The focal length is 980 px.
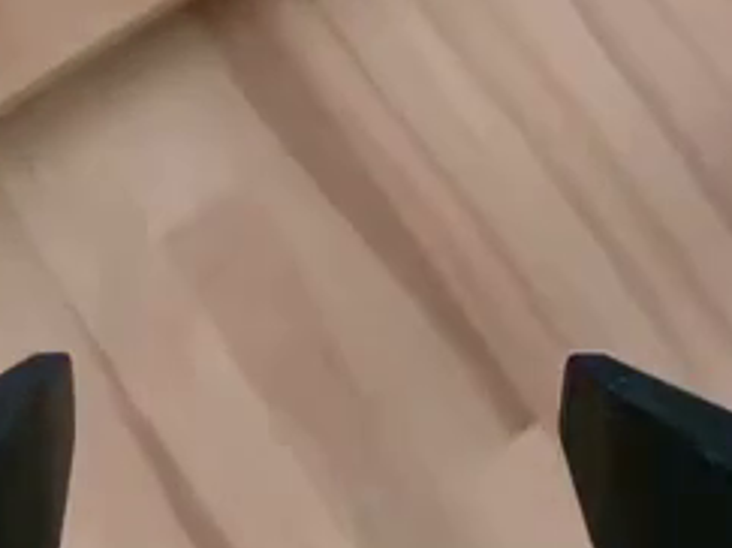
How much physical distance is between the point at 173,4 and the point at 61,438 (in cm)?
31.8

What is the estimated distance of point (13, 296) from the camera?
1.351ft

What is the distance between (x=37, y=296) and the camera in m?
0.412

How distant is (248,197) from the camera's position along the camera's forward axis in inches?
16.64

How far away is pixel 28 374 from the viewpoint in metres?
0.097

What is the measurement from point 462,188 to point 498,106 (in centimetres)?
3.9

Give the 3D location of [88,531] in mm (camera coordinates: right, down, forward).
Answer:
(-117, 108, 407)

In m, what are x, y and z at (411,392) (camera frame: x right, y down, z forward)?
(0.017, 0.050, 0.422)

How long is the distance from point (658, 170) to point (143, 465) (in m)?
0.253

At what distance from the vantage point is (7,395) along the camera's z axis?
0.090 metres

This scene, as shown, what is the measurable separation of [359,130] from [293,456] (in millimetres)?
142

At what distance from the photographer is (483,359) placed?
1.395 feet

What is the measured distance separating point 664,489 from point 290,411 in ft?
1.094

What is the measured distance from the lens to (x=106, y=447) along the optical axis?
41.0cm

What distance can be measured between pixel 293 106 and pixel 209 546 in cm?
19.1

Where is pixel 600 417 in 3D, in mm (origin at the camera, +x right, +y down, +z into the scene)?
(23, 14, 102)

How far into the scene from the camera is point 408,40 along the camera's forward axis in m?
0.433

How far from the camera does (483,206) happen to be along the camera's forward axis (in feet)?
1.411
